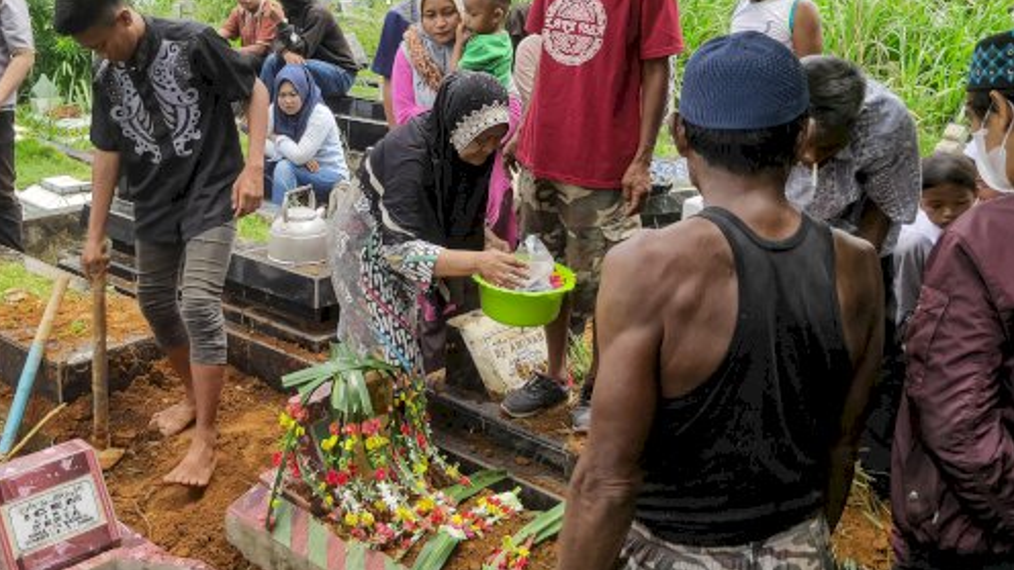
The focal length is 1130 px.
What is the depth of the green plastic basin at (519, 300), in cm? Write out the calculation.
Endpoints: (479, 302), (575, 286)
Physical size ≈ 31.3 cm
Size in pixels = √((575 - 479)² + (302 - 286)²) = 97 px
Distance = focal length · physical size / size in pixels = 1130 · 31.3 / 97 = 364.6 cm
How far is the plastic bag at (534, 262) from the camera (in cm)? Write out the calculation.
Endpoints: (532, 234), (539, 291)
Physical size ≈ 18.9 cm
Size in pixels = √((539 - 532)² + (291 - 234)²) = 57 px
Distance = focal length · physical size / size in pixels = 1130 · 18.9 / 57 = 374.7 cm
